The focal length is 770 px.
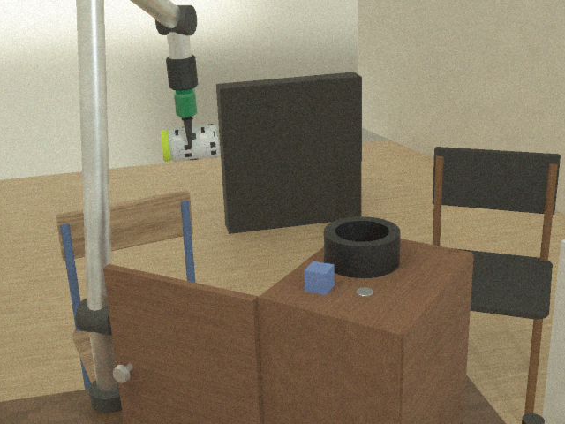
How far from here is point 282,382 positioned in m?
1.044

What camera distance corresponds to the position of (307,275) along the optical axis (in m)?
1.016

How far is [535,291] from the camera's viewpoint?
8.373 feet

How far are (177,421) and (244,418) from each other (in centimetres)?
13.0

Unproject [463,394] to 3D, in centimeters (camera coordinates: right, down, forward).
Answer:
(27.8, 28.1, 119.6)

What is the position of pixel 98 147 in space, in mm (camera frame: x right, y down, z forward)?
(-293, -103, 1212)

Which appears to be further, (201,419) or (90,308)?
(90,308)

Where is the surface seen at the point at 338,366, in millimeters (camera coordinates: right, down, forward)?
(71, 196, 981)

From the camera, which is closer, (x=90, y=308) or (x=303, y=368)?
(x=303, y=368)

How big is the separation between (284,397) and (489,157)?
6.103ft

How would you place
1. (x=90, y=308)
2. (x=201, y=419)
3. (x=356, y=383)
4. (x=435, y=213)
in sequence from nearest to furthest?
(x=356, y=383), (x=201, y=419), (x=90, y=308), (x=435, y=213)

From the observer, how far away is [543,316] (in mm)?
2437

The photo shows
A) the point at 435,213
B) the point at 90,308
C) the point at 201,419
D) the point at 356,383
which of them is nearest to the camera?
the point at 356,383

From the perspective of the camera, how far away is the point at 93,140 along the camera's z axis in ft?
3.960

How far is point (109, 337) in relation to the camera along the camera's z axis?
129.0 centimetres

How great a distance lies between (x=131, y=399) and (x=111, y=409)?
15.0 cm

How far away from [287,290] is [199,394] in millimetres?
221

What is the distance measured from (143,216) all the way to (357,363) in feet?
5.006

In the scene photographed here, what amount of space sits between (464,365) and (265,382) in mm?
322

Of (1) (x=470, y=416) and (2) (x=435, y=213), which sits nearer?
(1) (x=470, y=416)

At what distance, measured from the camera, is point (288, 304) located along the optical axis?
0.994m

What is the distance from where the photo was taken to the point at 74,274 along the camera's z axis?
2333 mm

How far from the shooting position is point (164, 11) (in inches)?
54.09
